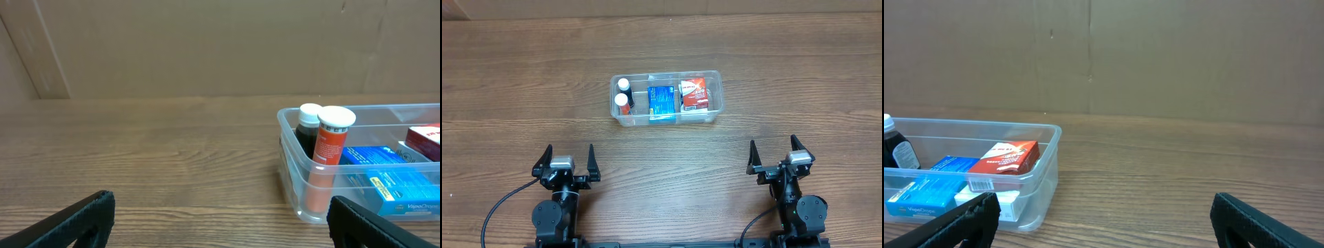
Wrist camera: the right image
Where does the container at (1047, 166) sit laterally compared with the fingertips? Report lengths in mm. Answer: With respect to the gripper tips, the lateral displacement of the container at (1047, 166) is 71 millimeters left.
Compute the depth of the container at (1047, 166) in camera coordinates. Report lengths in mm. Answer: The camera's distance to the container at (1047, 166) comes out to 289 millimeters.
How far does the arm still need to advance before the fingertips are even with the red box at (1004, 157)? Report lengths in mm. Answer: The axial distance from the jaws to the red box at (1004, 157) is 194 millimeters.
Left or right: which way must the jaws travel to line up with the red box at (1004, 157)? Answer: The side of the gripper that the red box at (1004, 157) is on is the left.
